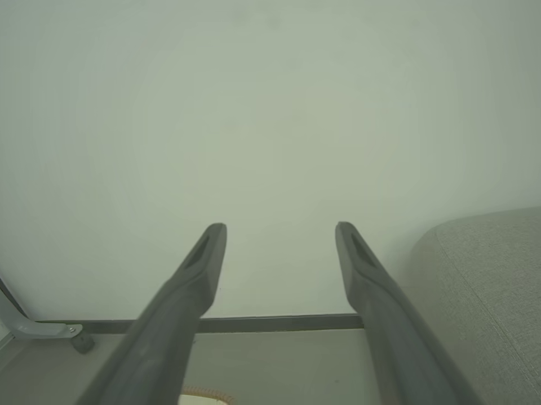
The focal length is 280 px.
### For the surface at <49, 125> and the seat at pixel <540, 282>, how much farther from the camera is the first?
1: 18.4 cm 2: 31.5 cm 3: 10.7 cm
2: 31.5 cm

### From where this photo was taken, how far away is the surface at <177, 194>?
1: 33.5 cm 2: 59.2 cm
2: 59.2 cm

### Guess how far the white wall at pixel <292, 112> is from the lens.
1: 83.0 cm 2: 27.5 cm 3: 47.8 cm
3: 47.8 cm

### between the surface at <230, 335> and the surface at <390, 302> which is further from camera
1: the surface at <390, 302> 2: the surface at <230, 335>
2: the surface at <230, 335>

